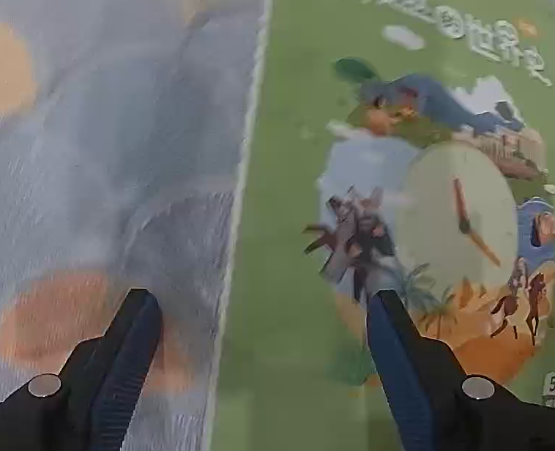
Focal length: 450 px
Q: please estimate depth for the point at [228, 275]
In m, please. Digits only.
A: 0.131
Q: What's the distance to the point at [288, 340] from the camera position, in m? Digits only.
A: 0.133
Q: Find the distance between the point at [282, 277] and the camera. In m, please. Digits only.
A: 0.135
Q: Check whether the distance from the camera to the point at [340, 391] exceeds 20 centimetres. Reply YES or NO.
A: NO.
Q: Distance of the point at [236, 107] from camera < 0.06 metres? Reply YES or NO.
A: NO.
